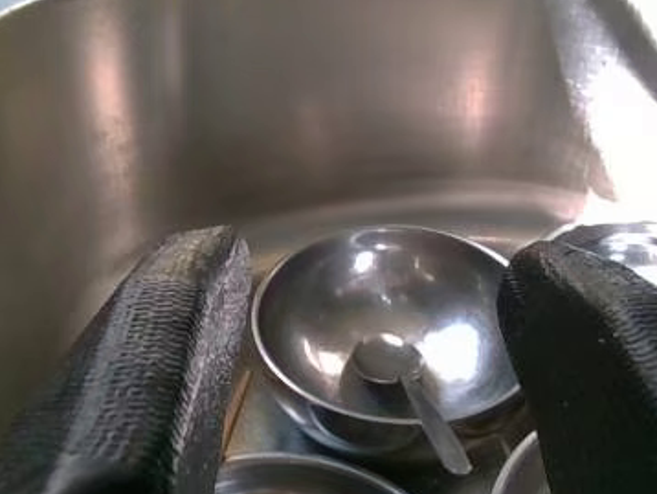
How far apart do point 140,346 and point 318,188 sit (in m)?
0.448

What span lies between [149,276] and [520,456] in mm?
276

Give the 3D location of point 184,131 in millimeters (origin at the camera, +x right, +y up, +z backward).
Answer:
(-89, 71, -455)

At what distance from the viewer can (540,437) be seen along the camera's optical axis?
0.093m

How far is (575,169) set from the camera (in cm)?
53.1

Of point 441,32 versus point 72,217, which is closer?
point 72,217

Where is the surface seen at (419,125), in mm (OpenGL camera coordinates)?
(63, 86, -523)

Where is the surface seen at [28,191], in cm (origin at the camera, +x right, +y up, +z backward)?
(-14.0, 2.6, -34.6)

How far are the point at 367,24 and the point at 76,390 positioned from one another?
449 mm

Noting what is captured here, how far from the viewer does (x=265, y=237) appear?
0.492 meters

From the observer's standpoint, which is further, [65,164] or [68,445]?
[65,164]

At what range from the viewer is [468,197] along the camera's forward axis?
1.793ft

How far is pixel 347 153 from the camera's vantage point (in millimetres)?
516

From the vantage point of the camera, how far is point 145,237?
449 mm

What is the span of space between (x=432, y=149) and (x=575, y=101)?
0.338 ft

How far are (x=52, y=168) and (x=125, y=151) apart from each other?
6.3 cm

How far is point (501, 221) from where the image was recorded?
54.4 centimetres

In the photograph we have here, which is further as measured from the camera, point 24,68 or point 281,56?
point 281,56

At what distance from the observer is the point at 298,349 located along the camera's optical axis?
40.0 cm

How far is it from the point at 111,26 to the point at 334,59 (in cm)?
14.9

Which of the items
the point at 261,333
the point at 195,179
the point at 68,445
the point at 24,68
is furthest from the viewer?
the point at 195,179

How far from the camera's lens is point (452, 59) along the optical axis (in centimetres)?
50.4

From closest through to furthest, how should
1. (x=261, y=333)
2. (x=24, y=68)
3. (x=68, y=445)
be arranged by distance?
(x=68, y=445), (x=24, y=68), (x=261, y=333)
